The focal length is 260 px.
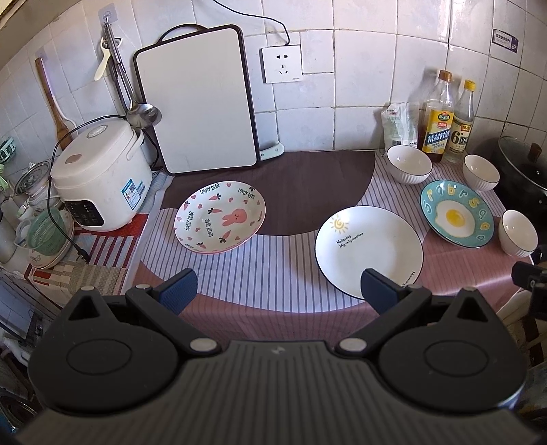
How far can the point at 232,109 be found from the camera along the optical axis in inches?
21.84

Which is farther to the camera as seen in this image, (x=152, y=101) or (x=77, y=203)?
(x=152, y=101)

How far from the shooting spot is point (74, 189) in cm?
42.8

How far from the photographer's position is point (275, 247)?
1.618 feet

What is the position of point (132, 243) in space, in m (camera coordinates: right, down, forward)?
(-0.346, 0.069, 0.544)

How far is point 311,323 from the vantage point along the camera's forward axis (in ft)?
1.366

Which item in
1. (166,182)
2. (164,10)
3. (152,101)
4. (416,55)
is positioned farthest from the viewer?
(166,182)

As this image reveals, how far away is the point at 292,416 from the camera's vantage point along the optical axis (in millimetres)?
39

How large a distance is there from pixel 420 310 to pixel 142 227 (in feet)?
2.059

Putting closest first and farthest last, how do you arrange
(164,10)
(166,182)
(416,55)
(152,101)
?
(164,10)
(416,55)
(152,101)
(166,182)

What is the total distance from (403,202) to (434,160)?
0.686 ft

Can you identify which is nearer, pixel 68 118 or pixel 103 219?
pixel 103 219

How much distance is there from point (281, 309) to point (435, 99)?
61.6 centimetres

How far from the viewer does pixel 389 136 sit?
59.1cm

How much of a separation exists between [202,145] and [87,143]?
307 mm

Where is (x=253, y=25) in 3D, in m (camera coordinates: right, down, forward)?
(-0.047, -0.408, 0.435)

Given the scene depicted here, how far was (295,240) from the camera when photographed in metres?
0.498

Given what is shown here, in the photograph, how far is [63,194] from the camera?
44.0 cm

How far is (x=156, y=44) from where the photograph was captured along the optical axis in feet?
1.447

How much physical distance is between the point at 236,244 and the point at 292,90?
0.382 meters

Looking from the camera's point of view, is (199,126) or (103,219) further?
(199,126)

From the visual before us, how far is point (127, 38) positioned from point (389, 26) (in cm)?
61.7

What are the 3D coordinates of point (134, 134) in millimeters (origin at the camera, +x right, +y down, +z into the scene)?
(-355, -202, 548)
